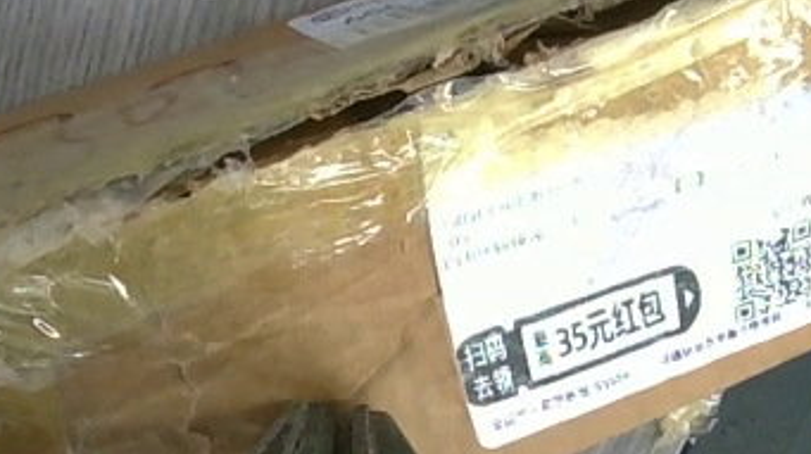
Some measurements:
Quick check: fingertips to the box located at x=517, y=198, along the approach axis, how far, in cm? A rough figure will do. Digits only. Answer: 2
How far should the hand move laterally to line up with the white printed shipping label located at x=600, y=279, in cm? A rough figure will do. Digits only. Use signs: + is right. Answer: +4
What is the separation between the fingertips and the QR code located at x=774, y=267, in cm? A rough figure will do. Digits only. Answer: 8
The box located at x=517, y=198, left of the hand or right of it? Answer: right
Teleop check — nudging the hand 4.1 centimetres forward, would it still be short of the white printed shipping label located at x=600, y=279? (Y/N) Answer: N
